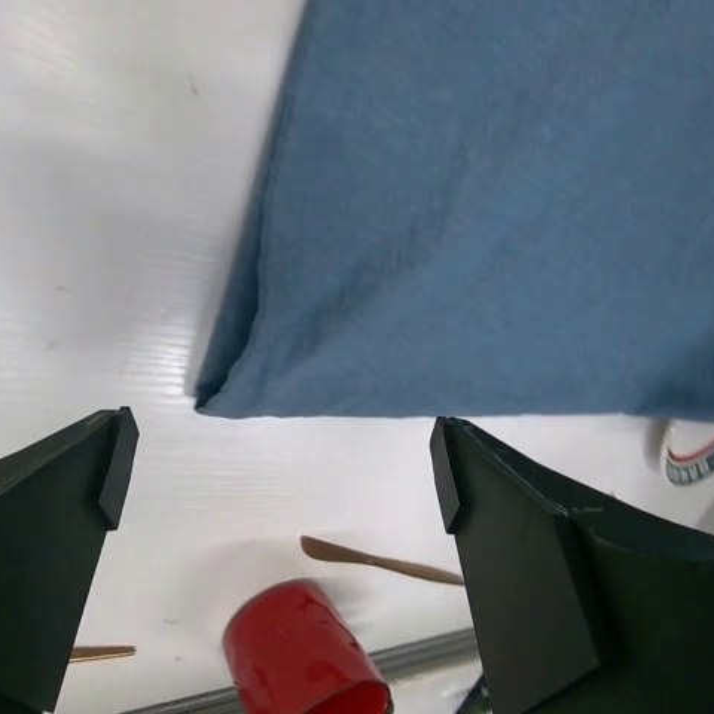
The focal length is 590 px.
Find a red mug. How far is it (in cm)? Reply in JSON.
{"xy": [295, 658], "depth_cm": 35.5}
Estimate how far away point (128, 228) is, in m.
0.239
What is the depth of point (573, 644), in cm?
7.7
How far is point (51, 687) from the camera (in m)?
0.111
